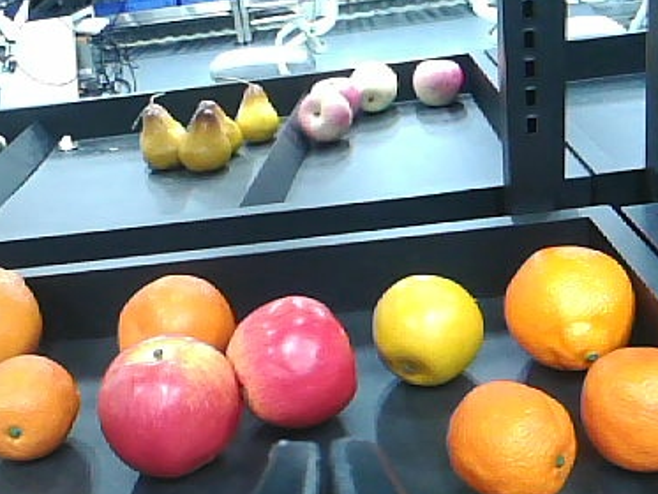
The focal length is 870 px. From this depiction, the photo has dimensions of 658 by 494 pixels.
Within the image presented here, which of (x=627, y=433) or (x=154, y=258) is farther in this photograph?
(x=154, y=258)

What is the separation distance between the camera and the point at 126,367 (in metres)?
0.583

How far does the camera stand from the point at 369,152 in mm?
1276

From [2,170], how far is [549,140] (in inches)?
34.49

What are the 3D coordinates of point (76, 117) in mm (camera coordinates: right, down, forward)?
(-442, -226, 1551)

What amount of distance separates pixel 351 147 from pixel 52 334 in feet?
2.048

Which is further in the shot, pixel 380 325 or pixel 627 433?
pixel 380 325

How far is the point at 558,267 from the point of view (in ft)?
2.097

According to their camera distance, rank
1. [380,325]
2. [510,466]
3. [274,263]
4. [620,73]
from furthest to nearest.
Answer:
[620,73] > [274,263] > [380,325] > [510,466]

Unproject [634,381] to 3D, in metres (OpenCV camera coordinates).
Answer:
(0.178, 0.079, 0.516)

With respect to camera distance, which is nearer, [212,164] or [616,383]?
[616,383]

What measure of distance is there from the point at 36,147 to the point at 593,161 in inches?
37.64

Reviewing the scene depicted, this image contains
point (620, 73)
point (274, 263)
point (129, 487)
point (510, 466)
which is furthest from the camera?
point (620, 73)

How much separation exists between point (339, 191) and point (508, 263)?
38.3 centimetres

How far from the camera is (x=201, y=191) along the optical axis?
3.964ft

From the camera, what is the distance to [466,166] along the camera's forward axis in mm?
1162

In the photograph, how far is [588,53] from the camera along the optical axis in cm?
149.9

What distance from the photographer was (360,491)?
0.100 metres

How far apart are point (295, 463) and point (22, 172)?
1.360 metres

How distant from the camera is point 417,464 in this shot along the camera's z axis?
574 millimetres

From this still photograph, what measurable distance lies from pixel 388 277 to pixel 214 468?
10.52 inches

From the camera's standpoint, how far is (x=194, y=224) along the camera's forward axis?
35.06 inches

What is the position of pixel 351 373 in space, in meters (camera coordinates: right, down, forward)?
(0.015, 0.088, 0.606)
